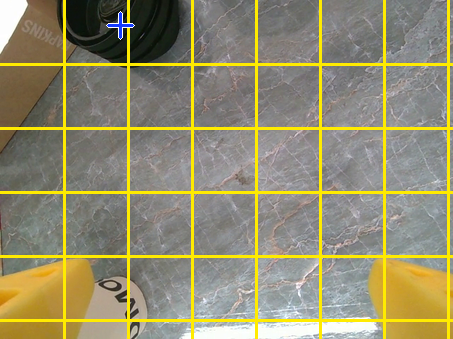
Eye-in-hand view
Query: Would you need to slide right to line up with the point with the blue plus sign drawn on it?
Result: No
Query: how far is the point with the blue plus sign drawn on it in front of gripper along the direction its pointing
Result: 15.8 centimetres
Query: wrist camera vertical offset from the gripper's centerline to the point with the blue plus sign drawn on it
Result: Up: 7.8 centimetres
